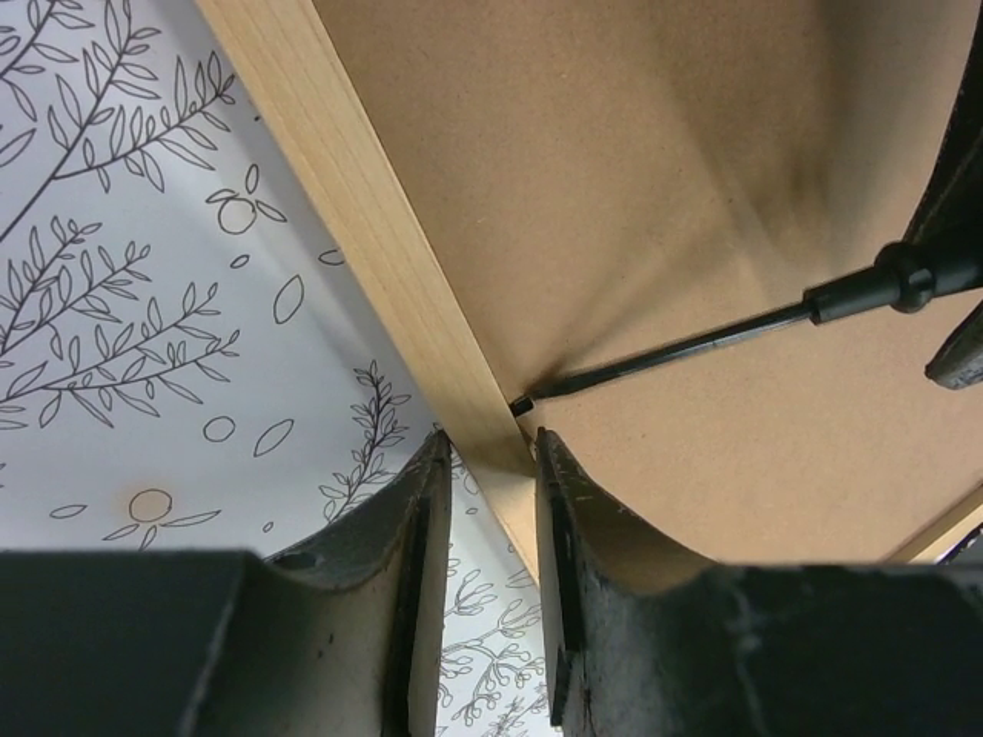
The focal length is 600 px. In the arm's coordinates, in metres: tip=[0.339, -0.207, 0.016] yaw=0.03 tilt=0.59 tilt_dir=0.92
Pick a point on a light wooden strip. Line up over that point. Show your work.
Light wooden strip: at (278, 45)
Spot straight below the gripper: (492, 449)
Offset right in the picture: about -0.038 m
Offset up in the picture: about 0.088 m
Picture right, in the arm's axes = (cos(yaw), sin(yaw)) = (cos(0.03), sin(0.03)) = (1.000, 0.030)
Picture up, in the arm's axes = (-sin(yaw), cos(yaw)) = (-0.030, 1.000)
Move = offset right * picture right + offset up * picture up = -0.038 * (1.000, 0.030) + 0.088 * (-0.030, 1.000) = (-0.041, 0.087) m
Goal = tip + move = (0.339, -0.207) + (-0.041, 0.087) = (0.298, -0.120) m
Length of the move = sqrt((-0.041)^2 + 0.087^2) = 0.096 m
Lined up before moving (within 0.02 m)? 0.096 >= 0.02, so no
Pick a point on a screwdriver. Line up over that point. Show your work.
Screwdriver: at (910, 275)
Spot straight below the gripper: (492, 449)
Offset right in the picture: about 0.080 m
Offset up in the picture: about 0.046 m
Picture right, in the arm's axes = (cos(yaw), sin(yaw)) = (cos(0.03), sin(0.03)) = (1.000, 0.030)
Picture up, in the arm's axes = (-sin(yaw), cos(yaw)) = (-0.030, 1.000)
Move = offset right * picture right + offset up * picture up = 0.080 * (1.000, 0.030) + 0.046 * (-0.030, 1.000) = (0.079, 0.048) m
Goal = tip + move = (0.339, -0.207) + (0.079, 0.048) = (0.418, -0.159) m
Length of the move = sqrt(0.079^2 + 0.048^2) = 0.092 m
Lined up before moving (within 0.02 m)? 0.092 >= 0.02, so no
